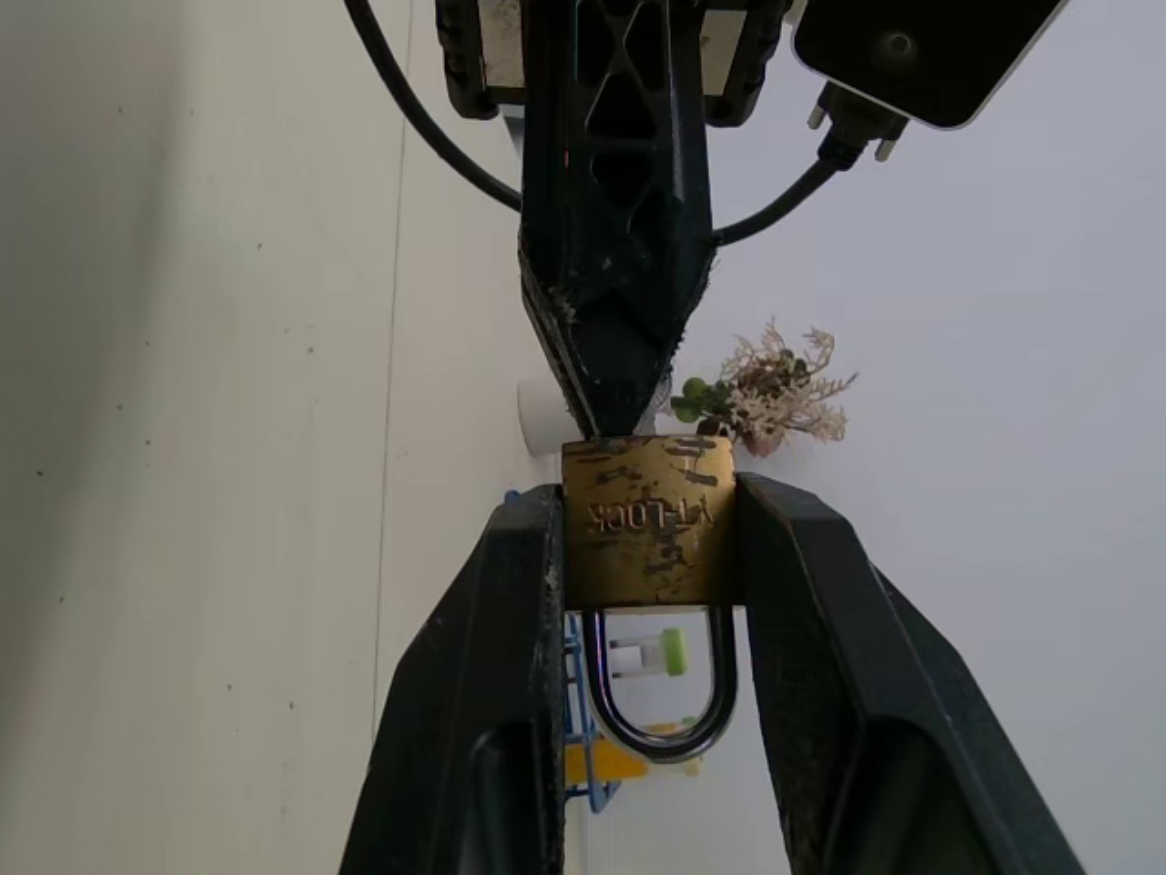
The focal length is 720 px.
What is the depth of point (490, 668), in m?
0.065
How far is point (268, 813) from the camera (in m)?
0.229
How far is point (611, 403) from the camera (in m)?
0.102
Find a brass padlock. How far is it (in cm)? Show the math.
Location: (649, 500)
Edge pixels: (647, 438), (652, 606)
Span in the image = sqrt((652 - 647)^2 + (606 - 438)^2) = 168 px
Real span: about 2.2 cm
Distance = focal length * real span / span in the image = 720 * 2.2 / 168 = 9.4 cm
